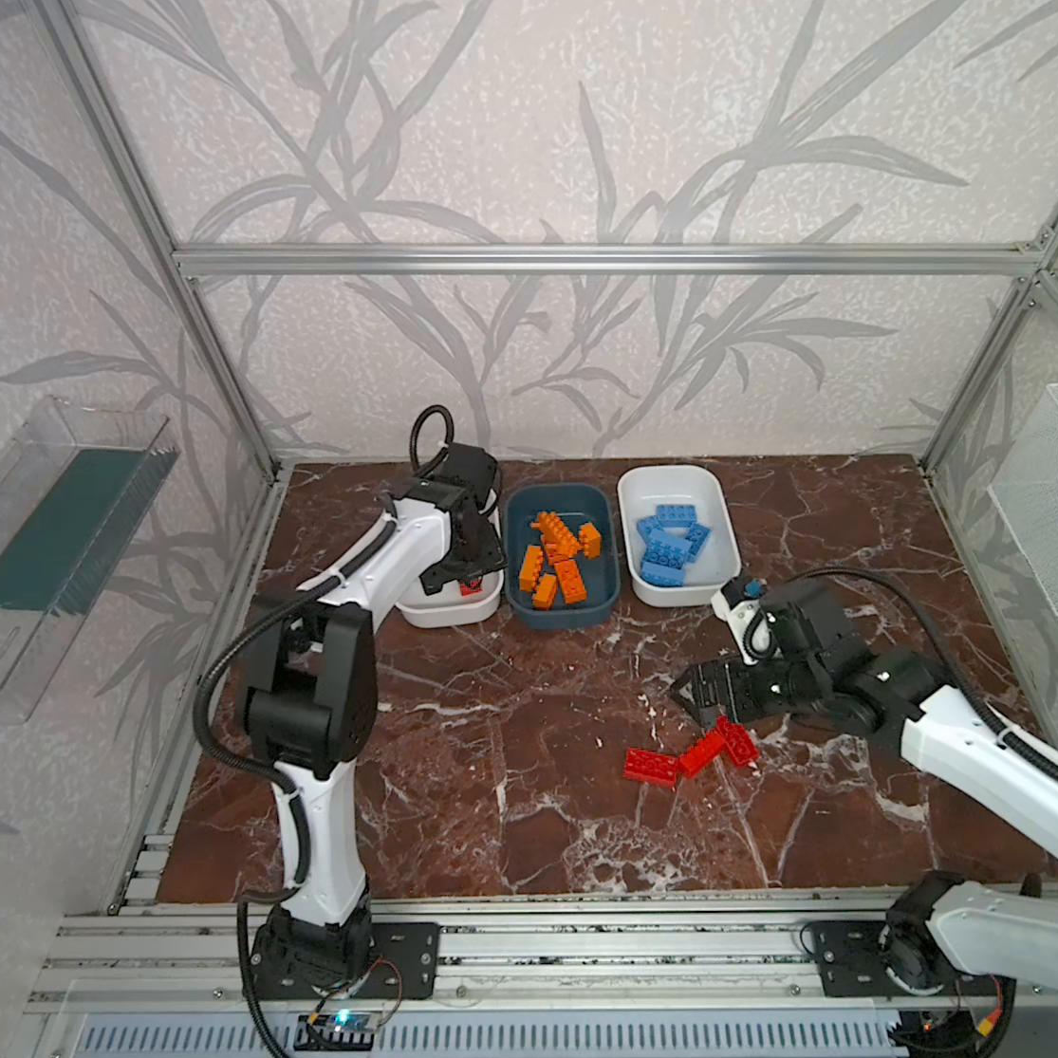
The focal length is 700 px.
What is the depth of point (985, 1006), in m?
0.724
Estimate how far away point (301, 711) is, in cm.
53.4
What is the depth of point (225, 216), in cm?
92.8
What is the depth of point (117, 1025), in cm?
71.4
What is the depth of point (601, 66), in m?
0.805
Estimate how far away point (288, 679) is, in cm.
54.8
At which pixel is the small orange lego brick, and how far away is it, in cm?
(588, 539), 107.0 cm
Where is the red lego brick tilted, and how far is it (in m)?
(696, 760), 0.874 m
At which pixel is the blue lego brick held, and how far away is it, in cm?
(669, 516), 113.1 cm
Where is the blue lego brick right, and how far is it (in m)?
(648, 528), 1.109 m
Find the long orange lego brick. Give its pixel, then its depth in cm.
(554, 533), 108.4 cm
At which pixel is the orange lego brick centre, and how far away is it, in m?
(543, 599), 1.025 m
